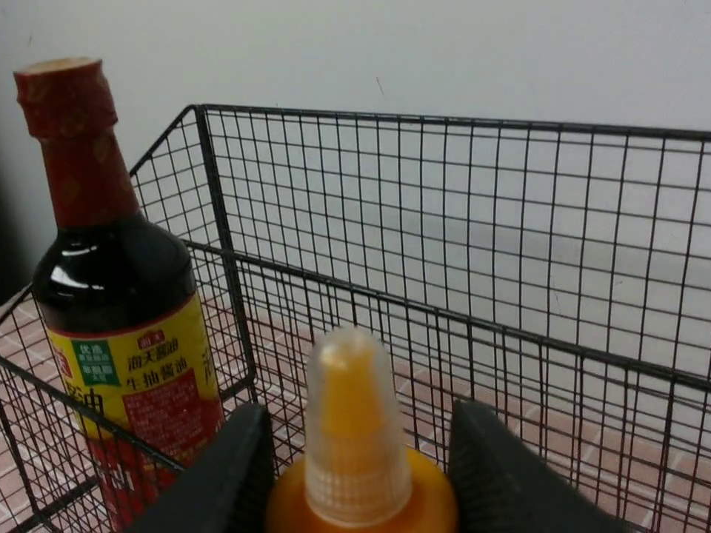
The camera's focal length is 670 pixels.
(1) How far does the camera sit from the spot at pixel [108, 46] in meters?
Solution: 0.646 m.
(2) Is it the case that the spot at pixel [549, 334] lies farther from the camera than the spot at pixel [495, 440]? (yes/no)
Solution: Yes.
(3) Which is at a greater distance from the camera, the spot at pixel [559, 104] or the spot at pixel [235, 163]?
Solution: The spot at pixel [235, 163].
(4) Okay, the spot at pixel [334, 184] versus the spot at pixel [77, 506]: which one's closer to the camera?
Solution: The spot at pixel [77, 506].
